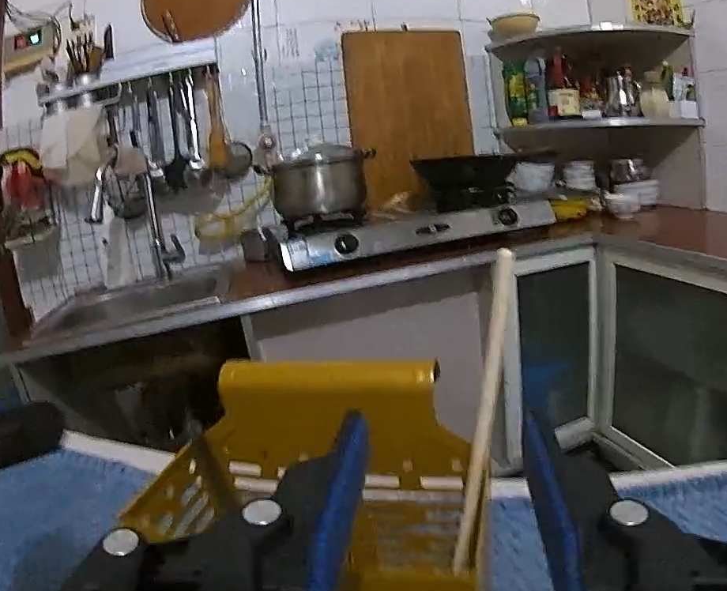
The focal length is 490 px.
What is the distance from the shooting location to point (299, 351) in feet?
3.588

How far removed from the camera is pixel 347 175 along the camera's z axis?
1.172m

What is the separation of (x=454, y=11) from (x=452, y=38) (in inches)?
4.77

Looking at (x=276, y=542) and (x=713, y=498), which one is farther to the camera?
(x=713, y=498)

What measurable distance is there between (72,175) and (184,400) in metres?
0.727

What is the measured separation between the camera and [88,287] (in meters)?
1.424

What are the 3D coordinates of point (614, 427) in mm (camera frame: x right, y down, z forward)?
(725, 394, 1256)

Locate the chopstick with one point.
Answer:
(485, 407)

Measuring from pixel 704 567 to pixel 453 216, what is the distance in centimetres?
112.9

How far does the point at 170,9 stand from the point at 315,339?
1145 millimetres

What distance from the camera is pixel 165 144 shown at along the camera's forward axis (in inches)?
53.41

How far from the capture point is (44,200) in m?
1.307

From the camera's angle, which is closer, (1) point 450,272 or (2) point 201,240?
(1) point 450,272

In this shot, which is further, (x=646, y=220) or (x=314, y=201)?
(x=646, y=220)

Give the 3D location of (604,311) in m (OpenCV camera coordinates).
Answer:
(0.649, 0.045, 1.200)

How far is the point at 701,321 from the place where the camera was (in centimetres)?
89.3

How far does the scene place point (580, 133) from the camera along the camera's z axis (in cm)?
163.0

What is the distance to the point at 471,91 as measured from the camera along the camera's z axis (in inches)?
62.97
